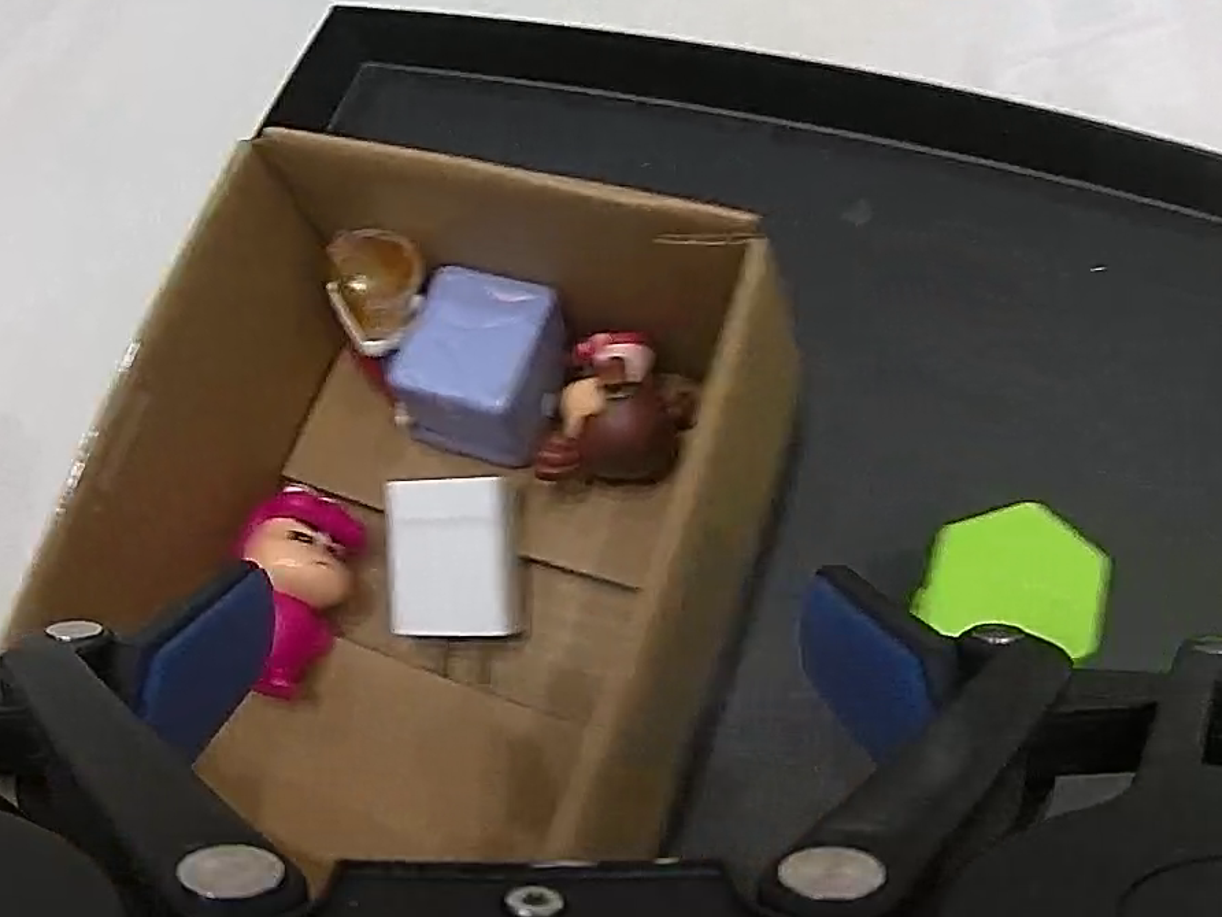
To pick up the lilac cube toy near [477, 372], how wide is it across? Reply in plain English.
Just about 0.049 m.
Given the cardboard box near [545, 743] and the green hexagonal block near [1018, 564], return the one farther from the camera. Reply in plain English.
That would be the cardboard box.
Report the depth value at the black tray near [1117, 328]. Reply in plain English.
Its depth is about 0.309 m.
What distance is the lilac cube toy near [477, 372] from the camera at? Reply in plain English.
The camera is 0.293 m from the lilac cube toy near [477, 372].
